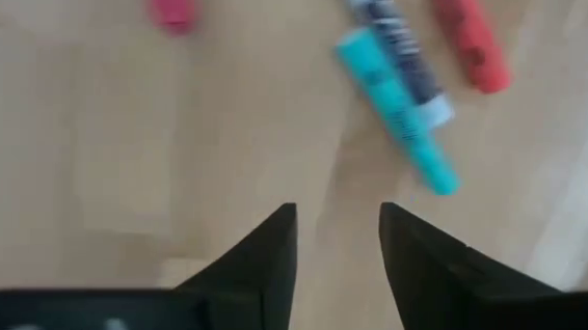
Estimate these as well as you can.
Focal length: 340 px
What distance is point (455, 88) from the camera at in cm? The depth is 20.6 centimetres.
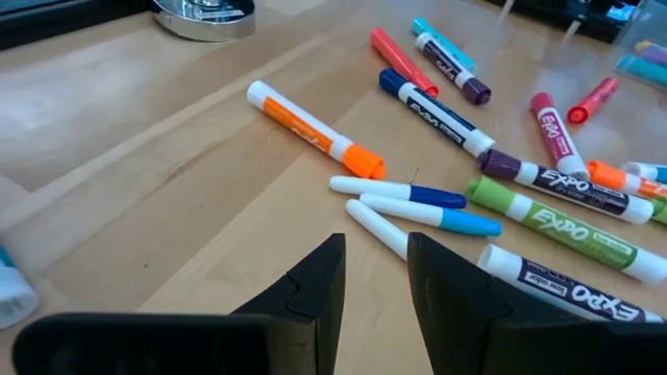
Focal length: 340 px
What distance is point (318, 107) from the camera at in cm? The depth is 29.2 centimetres.
